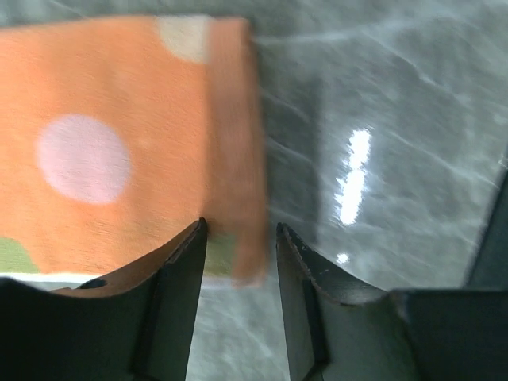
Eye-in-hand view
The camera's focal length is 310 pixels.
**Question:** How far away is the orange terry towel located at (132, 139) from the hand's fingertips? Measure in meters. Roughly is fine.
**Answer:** 0.06m

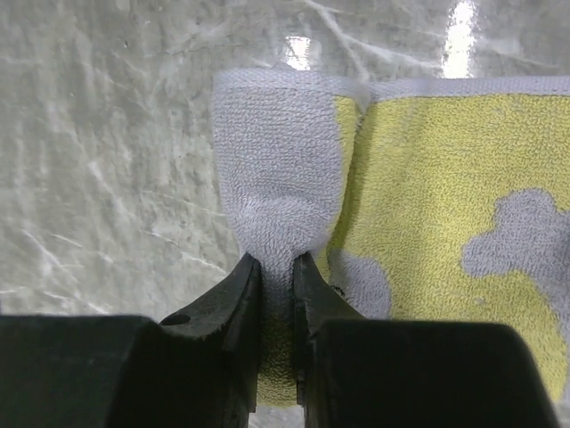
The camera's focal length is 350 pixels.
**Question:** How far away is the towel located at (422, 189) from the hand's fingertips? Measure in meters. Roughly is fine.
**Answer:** 0.06m

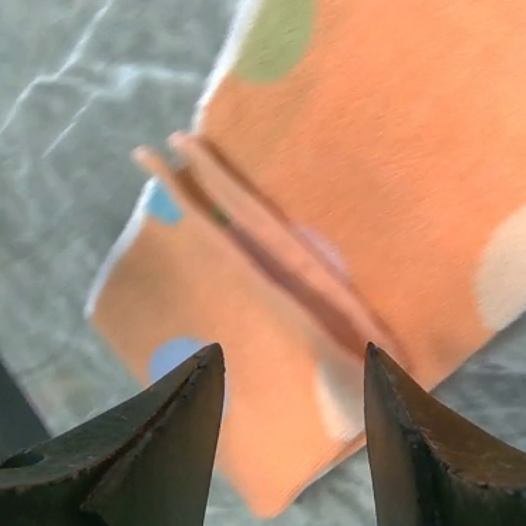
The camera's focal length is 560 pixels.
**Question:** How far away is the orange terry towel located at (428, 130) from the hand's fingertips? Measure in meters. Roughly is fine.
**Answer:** 0.07m

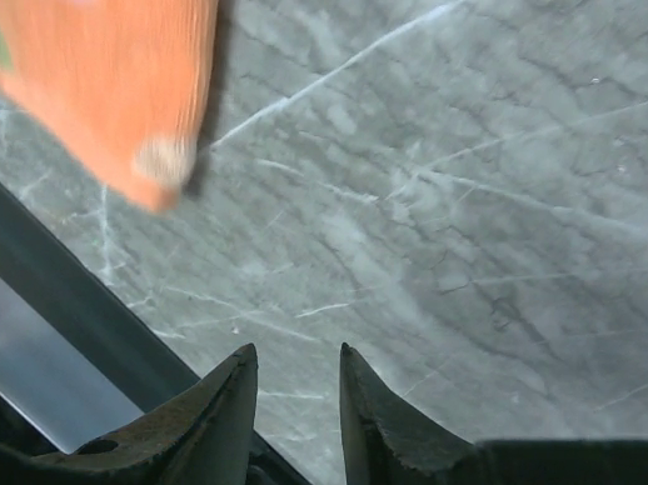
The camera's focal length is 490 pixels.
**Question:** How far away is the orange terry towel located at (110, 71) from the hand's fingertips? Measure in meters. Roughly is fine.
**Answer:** 0.12m

